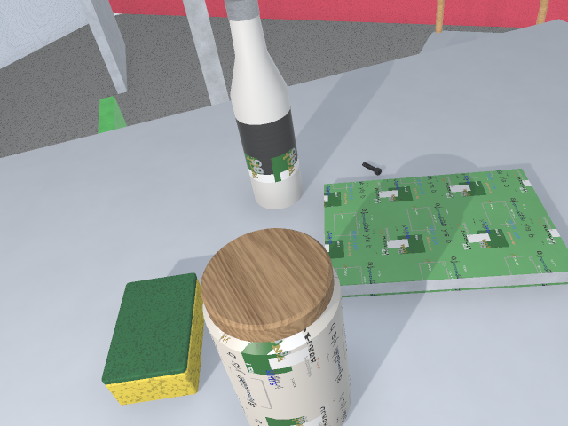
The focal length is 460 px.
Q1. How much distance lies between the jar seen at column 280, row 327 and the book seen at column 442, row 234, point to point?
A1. About 27 cm.

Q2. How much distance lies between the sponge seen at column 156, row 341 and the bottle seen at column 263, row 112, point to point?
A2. About 24 cm.

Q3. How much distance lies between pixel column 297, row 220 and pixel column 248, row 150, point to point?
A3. About 10 cm.

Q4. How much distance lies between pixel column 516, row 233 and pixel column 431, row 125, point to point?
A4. About 25 cm.

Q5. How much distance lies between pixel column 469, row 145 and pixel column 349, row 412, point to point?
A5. About 39 cm.

